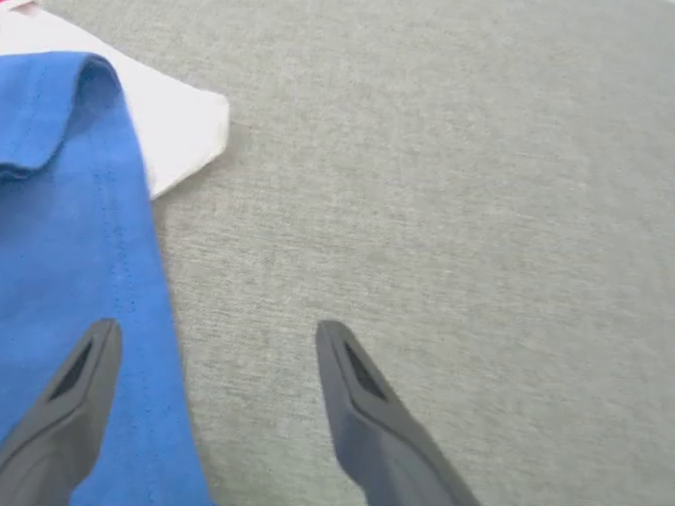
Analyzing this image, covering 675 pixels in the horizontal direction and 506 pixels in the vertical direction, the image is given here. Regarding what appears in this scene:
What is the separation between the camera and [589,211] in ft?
0.774

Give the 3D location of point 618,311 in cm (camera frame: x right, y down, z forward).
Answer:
(10.3, 2.2, 20.9)

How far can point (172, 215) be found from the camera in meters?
0.176

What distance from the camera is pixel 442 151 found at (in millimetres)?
232

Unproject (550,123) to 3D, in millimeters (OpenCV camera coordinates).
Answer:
(100, -62, 266)

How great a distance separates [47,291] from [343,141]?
13.5cm

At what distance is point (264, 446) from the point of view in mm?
148

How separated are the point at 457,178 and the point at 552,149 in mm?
58

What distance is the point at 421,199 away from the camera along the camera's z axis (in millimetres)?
212

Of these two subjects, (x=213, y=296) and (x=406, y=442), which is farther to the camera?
(x=213, y=296)

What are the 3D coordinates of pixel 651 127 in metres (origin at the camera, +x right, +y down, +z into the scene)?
(0.156, -0.063, 0.289)

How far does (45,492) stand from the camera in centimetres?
6.2

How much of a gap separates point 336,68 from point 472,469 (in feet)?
0.601

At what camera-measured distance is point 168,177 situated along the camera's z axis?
0.177 metres

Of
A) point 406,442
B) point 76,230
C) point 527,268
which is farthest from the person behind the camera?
point 527,268

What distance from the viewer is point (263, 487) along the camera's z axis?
14.3cm

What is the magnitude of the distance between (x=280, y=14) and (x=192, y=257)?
16.1cm

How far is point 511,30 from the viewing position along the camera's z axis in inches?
12.37

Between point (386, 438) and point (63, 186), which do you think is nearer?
point (386, 438)

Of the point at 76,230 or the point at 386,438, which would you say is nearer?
the point at 386,438

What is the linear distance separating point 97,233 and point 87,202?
0.48 inches

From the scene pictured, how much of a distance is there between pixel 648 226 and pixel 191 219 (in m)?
0.194

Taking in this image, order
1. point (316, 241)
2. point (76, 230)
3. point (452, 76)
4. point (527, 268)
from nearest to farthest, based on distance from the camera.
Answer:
point (76, 230), point (316, 241), point (527, 268), point (452, 76)
